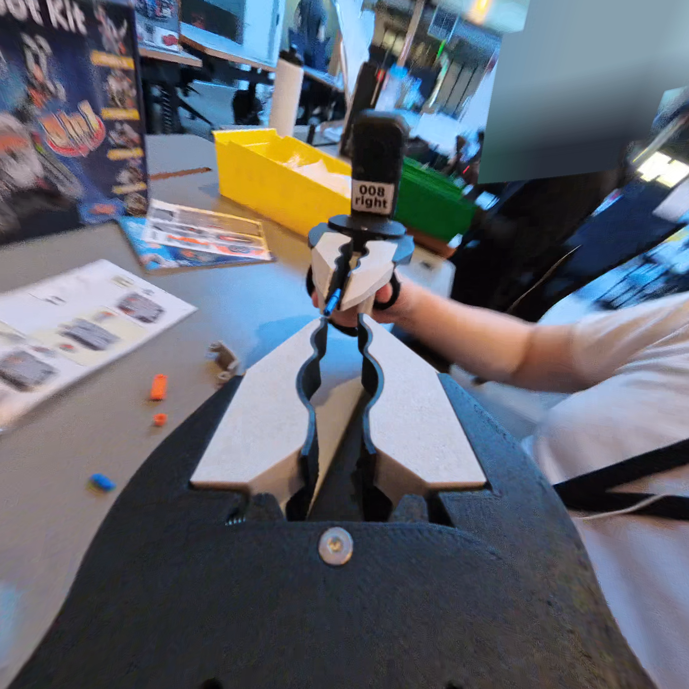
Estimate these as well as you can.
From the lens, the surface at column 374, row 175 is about 0.26 metres away.
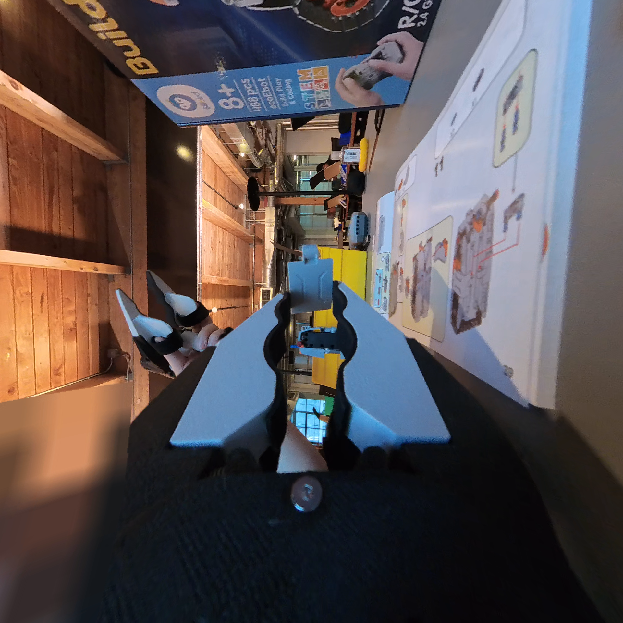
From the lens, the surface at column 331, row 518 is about 0.05 metres away.
